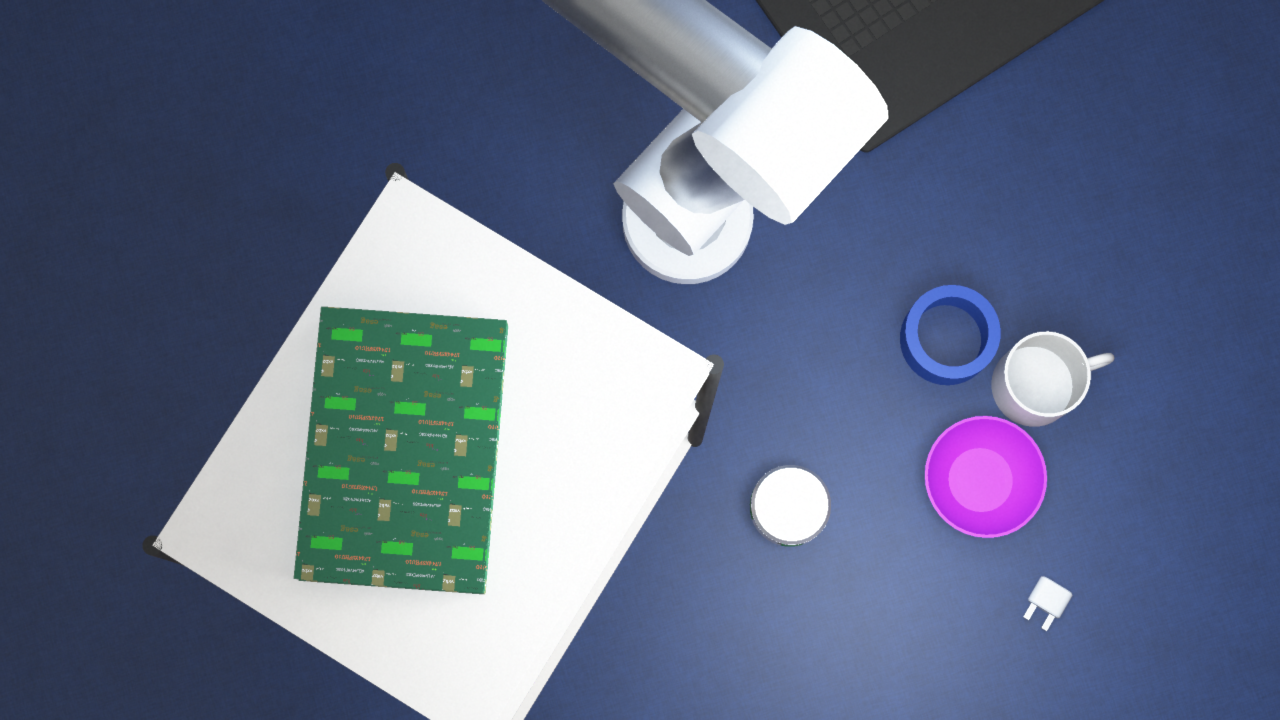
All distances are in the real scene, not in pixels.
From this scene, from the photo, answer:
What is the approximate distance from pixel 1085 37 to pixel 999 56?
103mm

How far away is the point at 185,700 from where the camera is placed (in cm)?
217.8

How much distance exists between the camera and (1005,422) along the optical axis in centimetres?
219.4

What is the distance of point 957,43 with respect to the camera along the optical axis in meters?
2.289

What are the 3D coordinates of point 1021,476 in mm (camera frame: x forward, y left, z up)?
(2212, -410, -125)

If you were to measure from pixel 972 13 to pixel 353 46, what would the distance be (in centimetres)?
69.1

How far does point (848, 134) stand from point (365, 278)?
16.76 inches

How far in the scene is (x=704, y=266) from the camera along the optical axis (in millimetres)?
2223

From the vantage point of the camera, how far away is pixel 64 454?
2.220m

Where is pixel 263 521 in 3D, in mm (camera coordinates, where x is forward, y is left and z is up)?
(1707, 312, -134)

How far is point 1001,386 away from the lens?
2184mm

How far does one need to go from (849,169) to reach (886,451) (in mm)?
316

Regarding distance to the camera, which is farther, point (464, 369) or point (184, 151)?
point (184, 151)

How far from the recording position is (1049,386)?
2.235m

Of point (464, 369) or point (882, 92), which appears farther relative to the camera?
point (882, 92)

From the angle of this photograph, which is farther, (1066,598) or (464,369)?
(1066,598)

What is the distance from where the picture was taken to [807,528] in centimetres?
217.7
